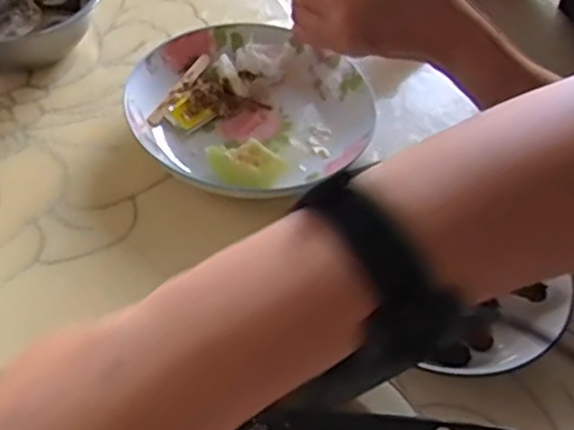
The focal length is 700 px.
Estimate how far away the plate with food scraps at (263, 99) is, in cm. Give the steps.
Edges: (124, 110), (375, 110)
True span ≈ 20.6 cm
Apparent span = 375 − 124 = 251 px
Distance from the camera = focal length × true span ÷ apparent span = 700 × 20.6 ÷ 251 = 57.5 cm
